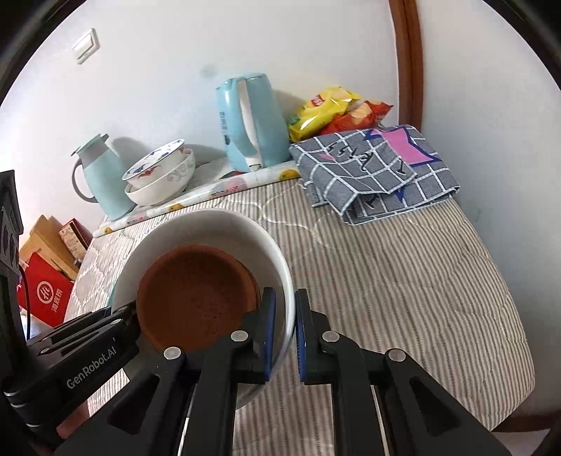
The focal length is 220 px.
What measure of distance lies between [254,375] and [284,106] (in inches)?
22.12

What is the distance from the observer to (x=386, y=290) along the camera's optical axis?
0.240 m

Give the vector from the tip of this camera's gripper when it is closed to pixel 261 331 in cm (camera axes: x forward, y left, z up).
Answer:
(-4.7, 1.1, -0.1)

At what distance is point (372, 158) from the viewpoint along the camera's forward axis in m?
0.338

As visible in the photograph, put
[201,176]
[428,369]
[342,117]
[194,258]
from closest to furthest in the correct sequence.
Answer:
[194,258] → [428,369] → [342,117] → [201,176]

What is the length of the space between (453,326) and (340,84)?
56.4cm

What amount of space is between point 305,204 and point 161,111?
1.490 ft

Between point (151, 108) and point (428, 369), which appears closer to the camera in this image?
point (428, 369)

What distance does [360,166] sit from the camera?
1.105 ft

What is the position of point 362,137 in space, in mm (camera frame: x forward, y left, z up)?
(339, -138, 183)

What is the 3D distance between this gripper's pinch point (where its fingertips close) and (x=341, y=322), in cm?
13.1

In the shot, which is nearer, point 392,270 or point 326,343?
point 326,343

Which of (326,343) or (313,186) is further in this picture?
(313,186)

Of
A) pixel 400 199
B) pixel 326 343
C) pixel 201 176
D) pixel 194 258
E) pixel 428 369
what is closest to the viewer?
pixel 326 343

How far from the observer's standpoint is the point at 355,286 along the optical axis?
25.2cm

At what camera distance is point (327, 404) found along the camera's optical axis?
6.77 inches

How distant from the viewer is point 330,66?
15.62 inches

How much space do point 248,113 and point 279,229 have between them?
225 millimetres

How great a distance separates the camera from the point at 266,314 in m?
0.093

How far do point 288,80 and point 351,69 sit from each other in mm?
166

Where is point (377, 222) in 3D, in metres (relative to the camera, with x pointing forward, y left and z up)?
(0.306, -0.139, 0.025)

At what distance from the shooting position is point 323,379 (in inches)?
2.49

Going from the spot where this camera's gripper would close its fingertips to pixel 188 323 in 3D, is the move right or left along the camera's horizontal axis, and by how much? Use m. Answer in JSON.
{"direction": "left", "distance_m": 0.059}

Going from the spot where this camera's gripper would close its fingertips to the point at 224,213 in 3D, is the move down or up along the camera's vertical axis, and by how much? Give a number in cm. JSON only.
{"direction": "up", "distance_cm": 5.2}

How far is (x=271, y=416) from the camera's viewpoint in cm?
17.2

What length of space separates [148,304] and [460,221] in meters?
0.416

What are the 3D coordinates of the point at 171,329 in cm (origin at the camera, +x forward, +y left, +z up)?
(10.5, 6.6, -5.3)
